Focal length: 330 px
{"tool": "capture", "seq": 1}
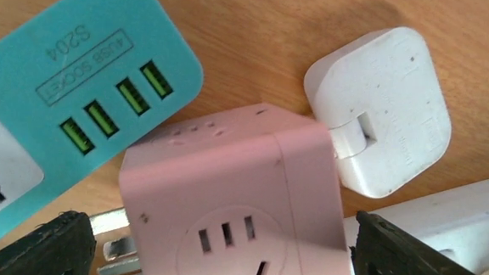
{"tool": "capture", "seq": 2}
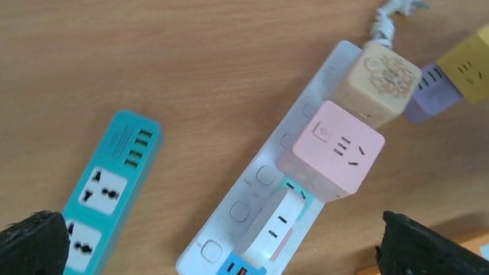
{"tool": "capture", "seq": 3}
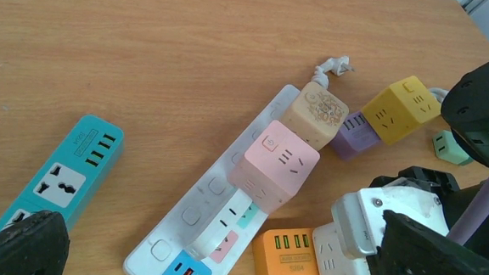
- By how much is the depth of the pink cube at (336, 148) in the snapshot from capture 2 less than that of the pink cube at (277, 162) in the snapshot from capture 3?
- 4.2 centimeters.
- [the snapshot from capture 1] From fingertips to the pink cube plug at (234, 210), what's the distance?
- 1.2 centimeters.
